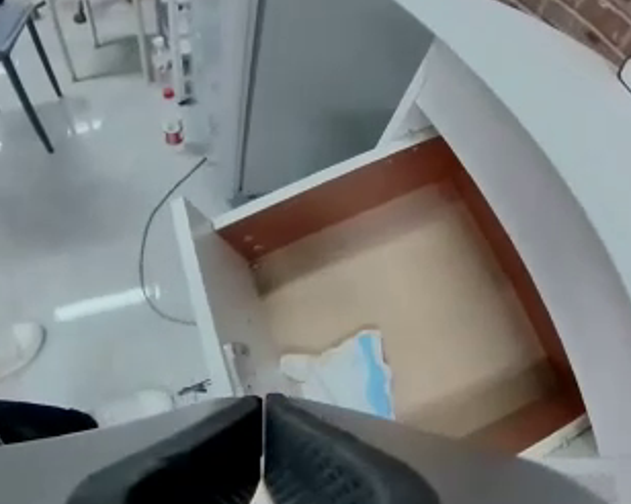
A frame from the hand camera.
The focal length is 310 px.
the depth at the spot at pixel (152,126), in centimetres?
106.5 cm
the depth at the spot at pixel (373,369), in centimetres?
37.0 cm
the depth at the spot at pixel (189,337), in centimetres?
80.3 cm
